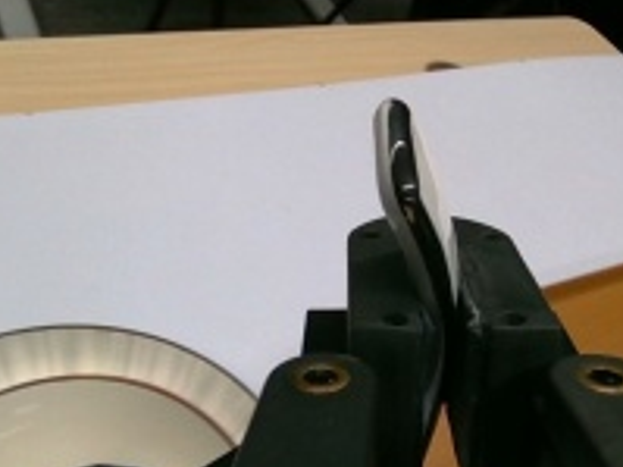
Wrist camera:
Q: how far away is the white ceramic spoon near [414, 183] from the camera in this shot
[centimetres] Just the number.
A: 8.9
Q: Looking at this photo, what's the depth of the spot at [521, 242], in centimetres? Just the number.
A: 42.7
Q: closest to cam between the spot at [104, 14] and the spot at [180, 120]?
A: spot at [180, 120]
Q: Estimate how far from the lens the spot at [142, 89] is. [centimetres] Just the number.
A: 49.1
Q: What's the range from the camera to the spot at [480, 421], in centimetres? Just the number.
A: 8.3
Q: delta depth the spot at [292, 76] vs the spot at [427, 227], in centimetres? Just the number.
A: 44.8
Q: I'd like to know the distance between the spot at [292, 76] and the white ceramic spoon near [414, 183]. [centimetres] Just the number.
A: 46.3
